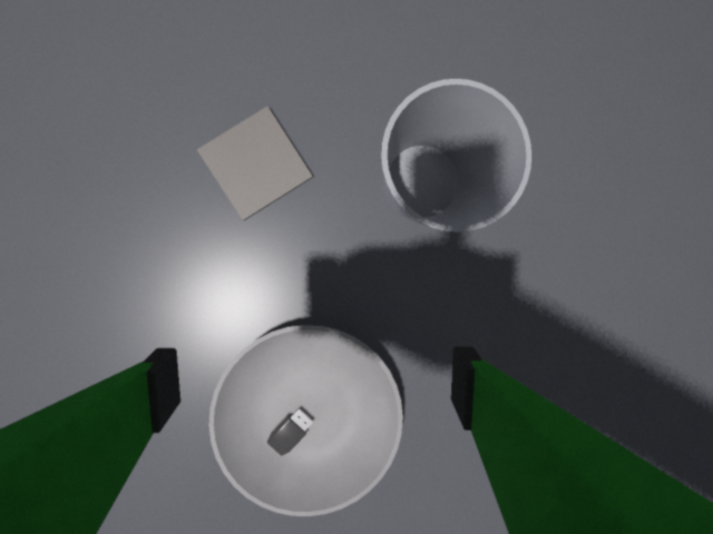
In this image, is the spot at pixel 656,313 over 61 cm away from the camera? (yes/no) no
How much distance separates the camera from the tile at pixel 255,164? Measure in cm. 35.2 cm, roughly.
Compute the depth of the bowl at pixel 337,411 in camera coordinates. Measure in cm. Somewhere near 36.3 cm.
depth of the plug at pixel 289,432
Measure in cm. About 35.0 cm.
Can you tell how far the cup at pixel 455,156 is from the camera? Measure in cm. It's roughly 35.5 cm from the lens.
